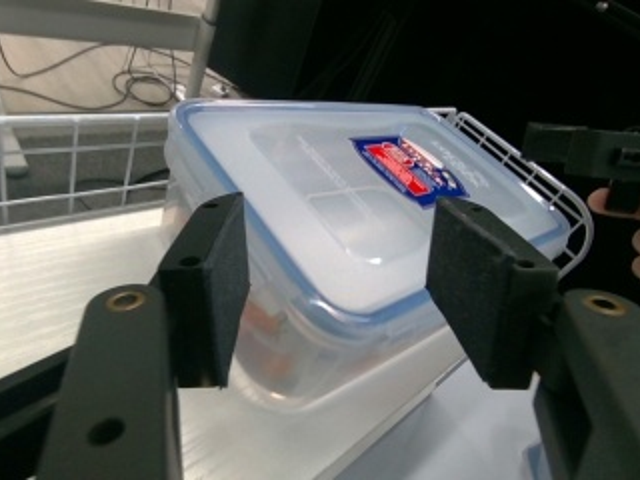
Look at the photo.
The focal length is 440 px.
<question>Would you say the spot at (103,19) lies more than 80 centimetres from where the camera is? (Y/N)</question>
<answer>Y</answer>
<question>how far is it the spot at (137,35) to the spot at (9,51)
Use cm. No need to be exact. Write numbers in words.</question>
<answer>fifty-seven centimetres</answer>
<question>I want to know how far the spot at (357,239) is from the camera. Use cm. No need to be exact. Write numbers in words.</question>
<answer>sixteen centimetres</answer>
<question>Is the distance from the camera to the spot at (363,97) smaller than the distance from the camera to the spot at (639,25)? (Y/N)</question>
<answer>N</answer>
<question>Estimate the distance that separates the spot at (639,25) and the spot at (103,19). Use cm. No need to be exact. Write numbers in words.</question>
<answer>one hundred fifty-seven centimetres</answer>
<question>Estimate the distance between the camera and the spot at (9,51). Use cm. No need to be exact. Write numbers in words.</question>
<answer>one hundred seventy centimetres</answer>
